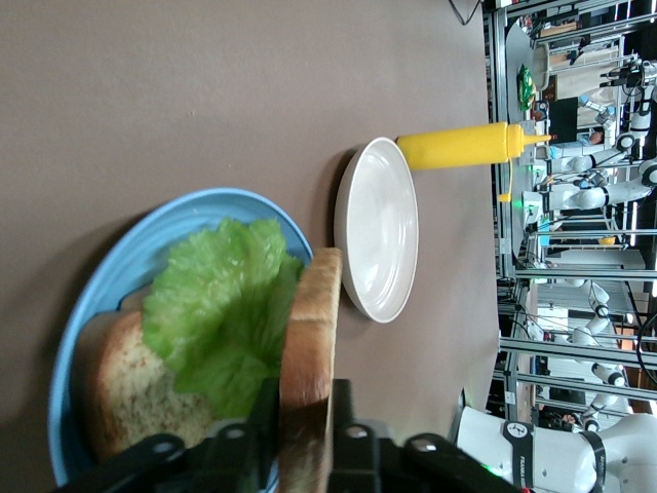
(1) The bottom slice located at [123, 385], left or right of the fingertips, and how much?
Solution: From here, 8.3 cm to the left.
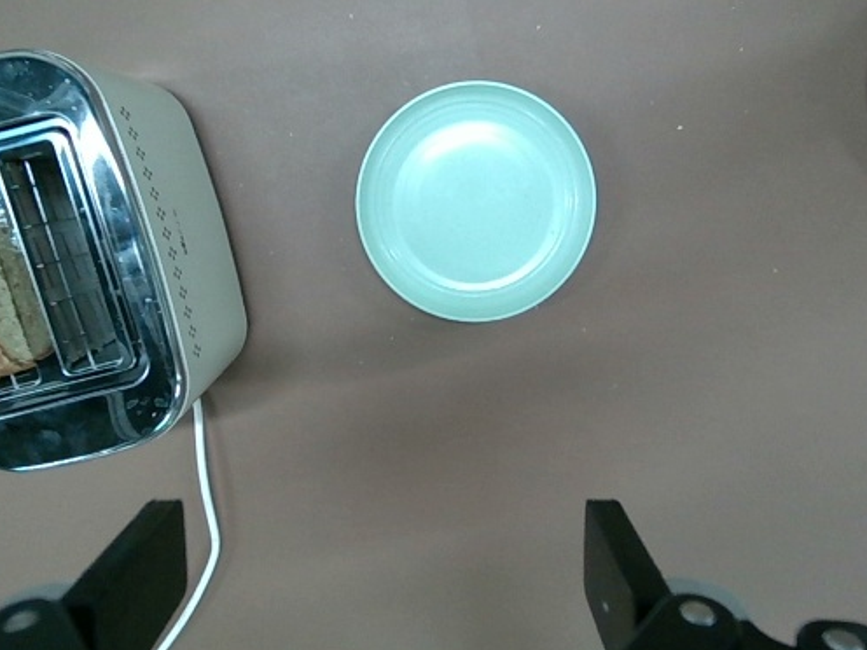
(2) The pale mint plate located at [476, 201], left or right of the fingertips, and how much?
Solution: From here, 4.9 cm to the right.
